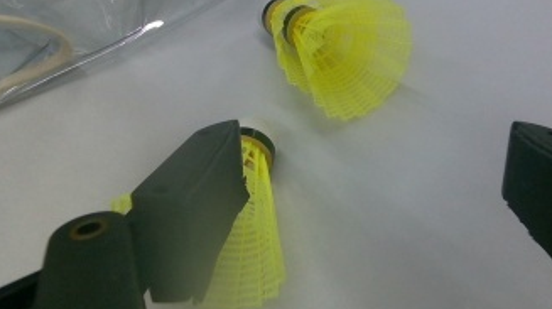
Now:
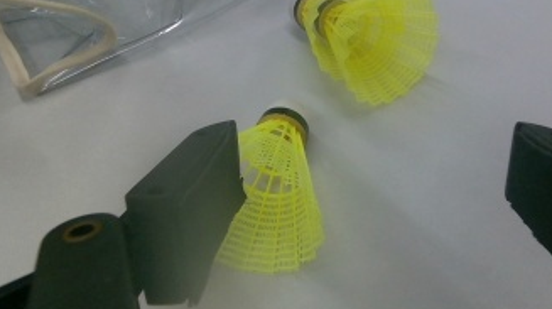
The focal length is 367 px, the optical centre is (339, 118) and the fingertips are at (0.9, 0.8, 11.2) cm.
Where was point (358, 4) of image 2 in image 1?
[327, 12]
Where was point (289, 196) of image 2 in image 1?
[253, 224]
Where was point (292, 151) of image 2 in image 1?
[253, 177]
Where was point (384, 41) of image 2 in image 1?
[356, 50]
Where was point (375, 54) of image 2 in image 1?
[348, 64]
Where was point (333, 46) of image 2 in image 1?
[301, 57]
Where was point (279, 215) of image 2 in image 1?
[243, 244]
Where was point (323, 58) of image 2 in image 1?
[291, 70]
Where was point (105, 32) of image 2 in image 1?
[60, 44]
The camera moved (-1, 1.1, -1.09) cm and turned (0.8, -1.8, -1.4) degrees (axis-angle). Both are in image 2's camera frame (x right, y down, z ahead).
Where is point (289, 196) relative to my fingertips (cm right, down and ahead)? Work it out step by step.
In image 1: (253, 224)
Lens distortion: small
Without the rotation = (253, 224) rotated by (-0.8, 1.8, 1.4) degrees = (262, 227)
Disparity in y = 227 - 196 = 31 px
Pixels from centre = 227 - 118 = 109 px
Depth = (focal length * move down - pixels from centre * move ahead) / disparity = (367 * 1.1 - 109 * (-1.09)) / 31 = (403.7 - (-118.81)) / 31 = 522.51 / 31 = 16.9 cm
Right of the camera = (x - centre x) * depth / focal length = (289 - 339) * 16.9 / 367 = -2.3 cm
Down from the camera = (y - centre y) * depth / focal length = (196 - 118) * 16.9 / 367 = 3.6 cm
From the fingertips = (right, down, depth) - fingertips = (-2.3, 3.6, 16.9) - (0.9, 0.8, 11.2) = (-3.2, 2.8, 5.7) cm
Would closing now pinch that exact spot? no
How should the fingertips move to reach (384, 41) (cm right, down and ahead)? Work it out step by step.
In image 1: (356, 50)
Lens distortion: small
Without the rotation = (356, 50) rotated by (-0.8, 1.8, 1.4) degrees = (369, 56)
Disparity in x = 369 - 384 = -15 px
Pixels from centre = 369 - 339 = 30 px
Depth = (focal length * move right - pixels from centre * move ahead) / disparity = (367 * (-1) - 30 * (-1.09)) / (-15) = (-367 - (-32.7)) / (-15) = -334.3 / (-15) = 22.3 cm
Right of the camera = (x - centre x) * depth / focal length = (384 - 339) * 22.3 / 367 = 2.7 cm
Down from the camera = (y - centre y) * depth / focal length = (41 - 118) * 22.3 / 367 = -4.7 cm
From the fingertips = (right, down, depth) - fingertips = (2.7, -4.7, 22.3) - (0.9, 0.8, 11.2) = (1.8, -5.5, 11.1) cm
Would closing now pinch that exact spot? no
